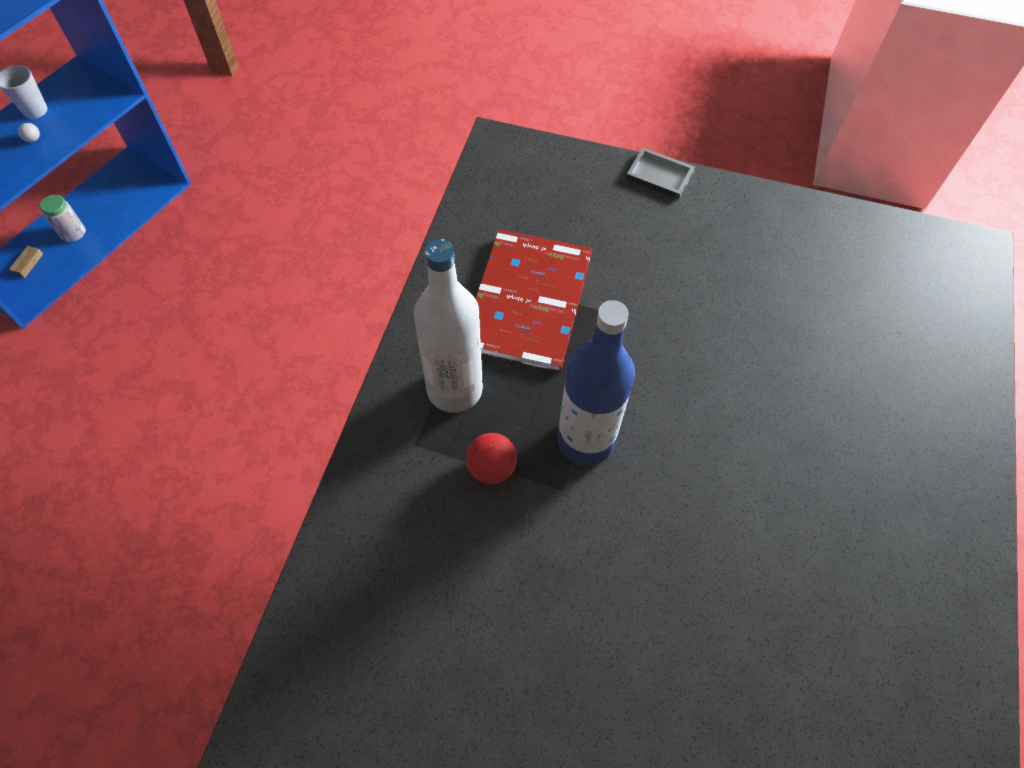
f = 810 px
[request] how far away is the spot at (432, 734) from the camera in this shot
(Unit: cm)
[reply] 89.8 centimeters
[request] How far is the book at (530, 298) from where the picture was taken in cm?
[reply] 115.8 centimeters
[request] As seen in the photo, which lies farther from the camera: the bottle at (596, 390) or the tray at (660, 173)?
[reply] the tray
[request] Please determine whether the spot at (434, 199) is closer to the camera than the spot at (403, 1). Yes or no?
[reply] yes
[request] Distance from camera to the spot at (560, 303): does it exceed 200 centimeters? Yes or no?
[reply] no
[request] need distance the spot at (560, 303) to the bottle at (596, 390)
(Unit: cm)
[reply] 29.9 centimeters
